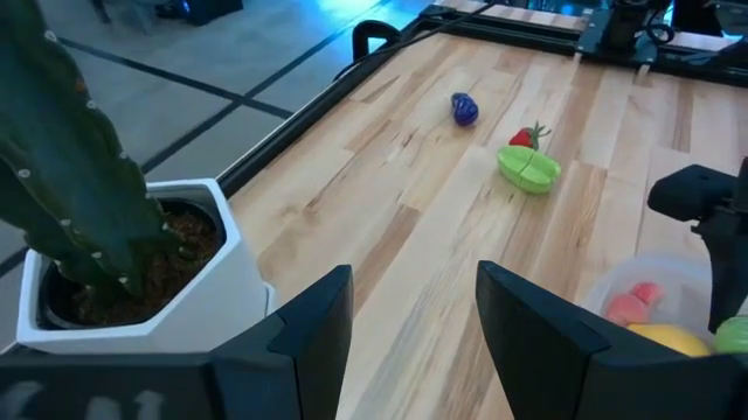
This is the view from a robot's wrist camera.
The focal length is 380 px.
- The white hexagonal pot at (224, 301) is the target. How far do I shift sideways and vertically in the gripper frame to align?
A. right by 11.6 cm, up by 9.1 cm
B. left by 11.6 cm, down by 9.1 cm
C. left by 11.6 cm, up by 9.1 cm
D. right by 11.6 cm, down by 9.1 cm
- B.
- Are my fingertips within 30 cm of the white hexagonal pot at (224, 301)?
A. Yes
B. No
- A.
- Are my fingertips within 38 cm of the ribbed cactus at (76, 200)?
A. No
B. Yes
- B.
